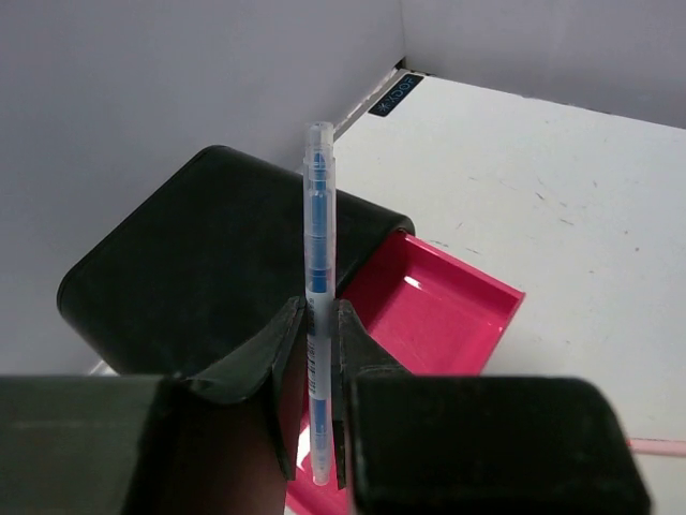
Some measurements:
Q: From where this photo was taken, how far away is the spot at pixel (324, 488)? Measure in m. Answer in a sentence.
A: Along the camera's viewing axis, the spot at pixel (324, 488) is 0.238 m out.
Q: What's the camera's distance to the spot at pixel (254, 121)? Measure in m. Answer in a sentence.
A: The camera is separated from the spot at pixel (254, 121) by 0.533 m.
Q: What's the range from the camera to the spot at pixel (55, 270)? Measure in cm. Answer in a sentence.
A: Seen from the camera, the spot at pixel (55, 270) lies at a depth of 41.8 cm.
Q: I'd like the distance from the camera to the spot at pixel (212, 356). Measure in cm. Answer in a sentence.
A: Seen from the camera, the spot at pixel (212, 356) lies at a depth of 24.2 cm.
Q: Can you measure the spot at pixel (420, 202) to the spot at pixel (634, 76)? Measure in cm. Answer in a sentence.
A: A string stretched from the spot at pixel (420, 202) to the spot at pixel (634, 76) would measure 31.1 cm.
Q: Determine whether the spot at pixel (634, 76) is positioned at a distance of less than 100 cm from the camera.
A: Yes.
